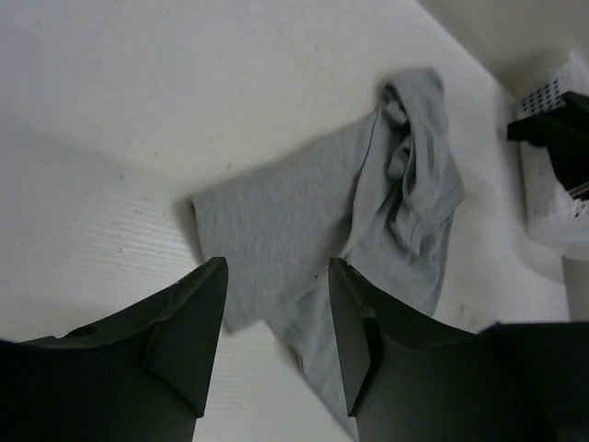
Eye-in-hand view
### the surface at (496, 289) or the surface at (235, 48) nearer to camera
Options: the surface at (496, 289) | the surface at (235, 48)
the surface at (235, 48)

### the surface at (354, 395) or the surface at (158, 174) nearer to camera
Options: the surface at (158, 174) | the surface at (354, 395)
the surface at (354, 395)

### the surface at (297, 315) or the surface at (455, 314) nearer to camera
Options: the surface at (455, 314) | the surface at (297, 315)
the surface at (297, 315)

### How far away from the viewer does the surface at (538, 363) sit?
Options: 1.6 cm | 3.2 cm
3.2 cm

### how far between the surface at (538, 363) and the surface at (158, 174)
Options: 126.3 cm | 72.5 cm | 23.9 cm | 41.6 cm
23.9 cm

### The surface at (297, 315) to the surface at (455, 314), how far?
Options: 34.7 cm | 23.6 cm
23.6 cm

